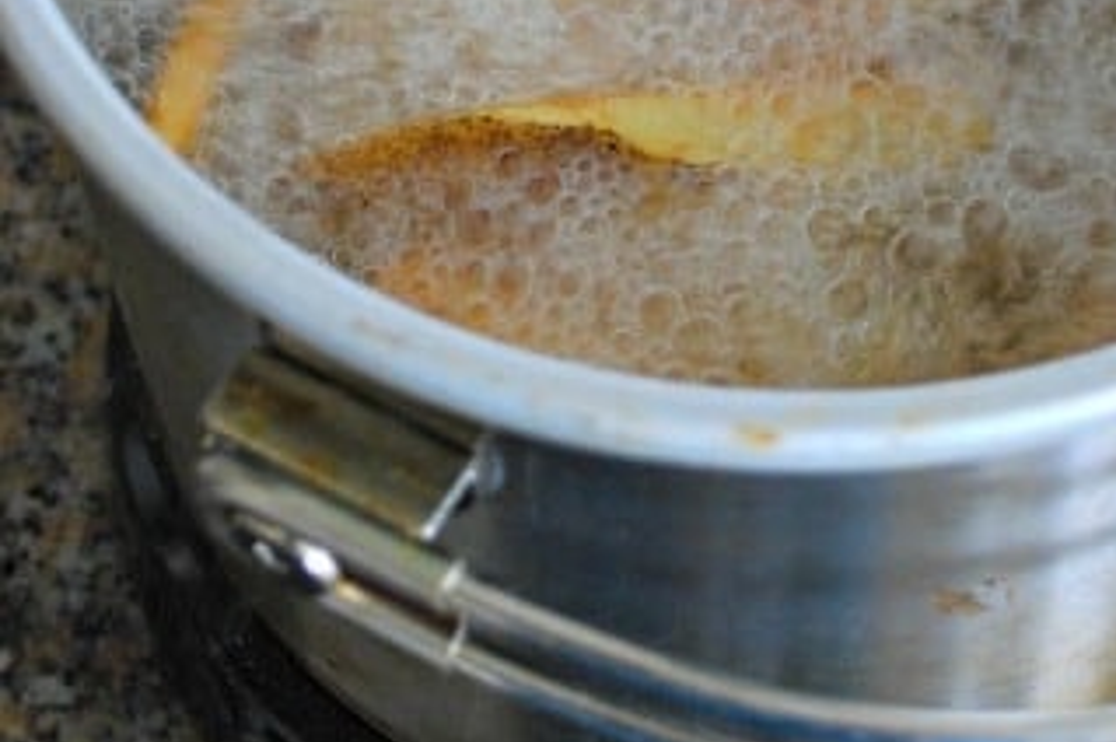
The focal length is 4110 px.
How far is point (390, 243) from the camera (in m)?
0.521
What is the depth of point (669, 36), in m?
0.540
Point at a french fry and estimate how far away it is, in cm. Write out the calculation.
Position in the image: (690, 131)
Opposite edges: (313, 159), (977, 117)
Size in the image = sqrt((977 - 313)^2 + (159 - 117)^2) = 665 px
Real size ≈ 8.5 cm
Distance from the camera = focal length * real size / size in the image = 4110 * 8.5 / 665 = 52.5 cm
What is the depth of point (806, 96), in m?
0.531
